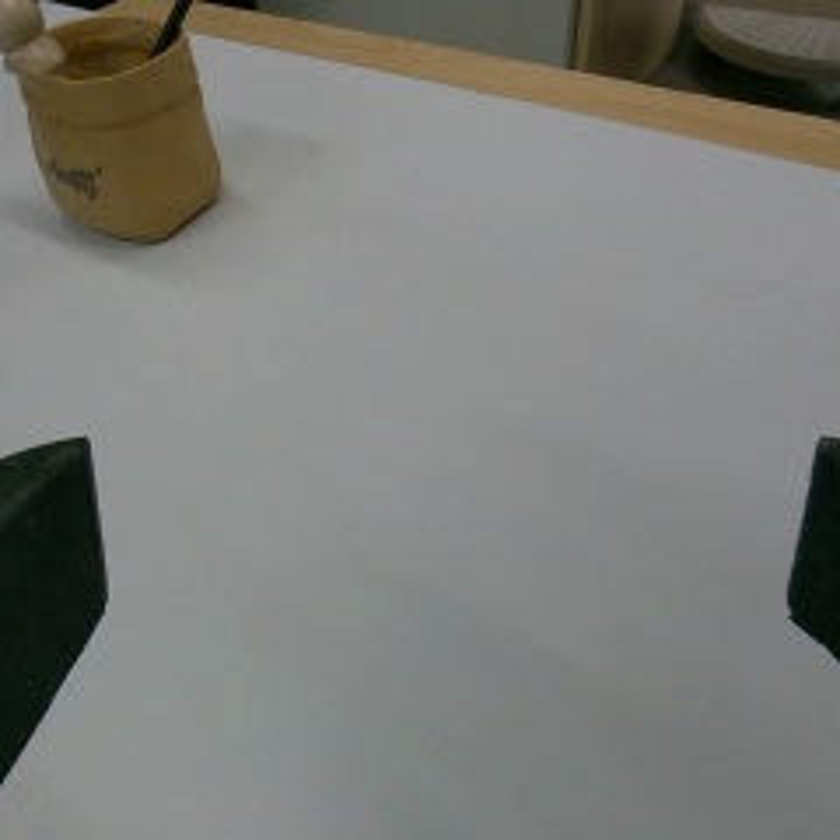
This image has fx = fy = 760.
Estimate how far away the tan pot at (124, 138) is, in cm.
33.0
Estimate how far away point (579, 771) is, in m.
0.180
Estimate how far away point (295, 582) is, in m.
0.222
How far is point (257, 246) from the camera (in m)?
0.343
